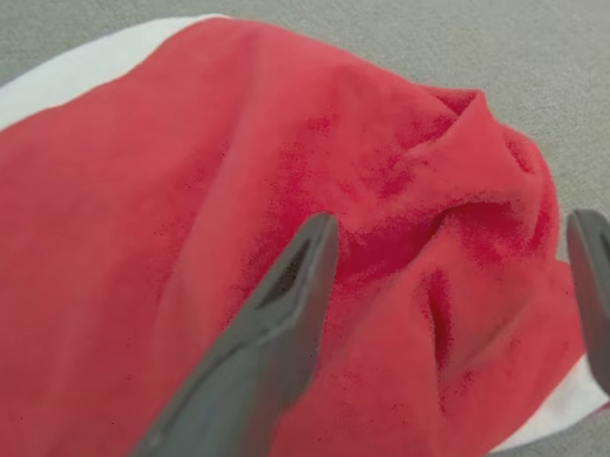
Input: Between the spot at pixel (x=609, y=359) and the spot at pixel (x=34, y=13), what's closest to the camera?
Output: Of the spot at pixel (x=609, y=359) and the spot at pixel (x=34, y=13), the one in front from the camera's view is the spot at pixel (x=609, y=359).
Input: the depth at the spot at pixel (x=214, y=5) in meters?
Output: The camera is separated from the spot at pixel (x=214, y=5) by 0.310 meters.
Input: The spot at pixel (x=582, y=74) is how far from the camera in meters?
Output: The camera depth at the spot at pixel (x=582, y=74) is 0.331 meters.
Input: The spot at pixel (x=35, y=27) is how far from the camera in meters?
Output: The distance from the camera to the spot at pixel (x=35, y=27) comes out to 0.267 meters.
Input: Where along the depth axis is the spot at pixel (x=38, y=18), counting from the camera in meters?
Output: Along the camera's viewing axis, the spot at pixel (x=38, y=18) is 0.273 meters out.
Input: Checking: how far is the spot at pixel (x=570, y=129) from my camera right now in meters?
Output: The spot at pixel (x=570, y=129) lies at roughly 0.289 meters from the camera.
